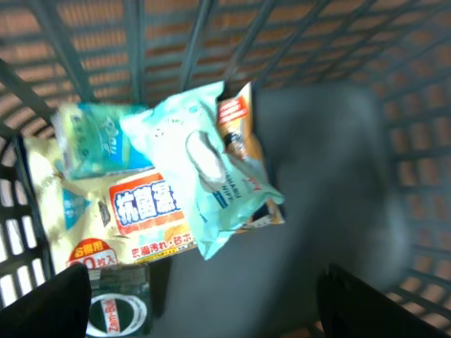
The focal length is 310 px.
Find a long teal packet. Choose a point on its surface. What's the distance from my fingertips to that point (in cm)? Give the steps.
Where the fingertips would meet: pixel (198, 282), depth ≈ 9.5 cm
Long teal packet: pixel (222, 191), depth ≈ 22.3 cm
Forward = object depth - fingertip depth = 22.3 - 9.5 = 12.8 cm
Right of the fingertips ≈ 1.6 cm
Down from the fingertips ≈ -2.0 cm
Total distance = sqrt(forward^2 + right^2 + down^2) = sqrt(12.8^2 + 1.6^2 + (-2.0)^2) = 13.1 cm
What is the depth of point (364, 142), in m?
0.34
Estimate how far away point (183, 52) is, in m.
0.19
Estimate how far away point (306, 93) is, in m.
0.33
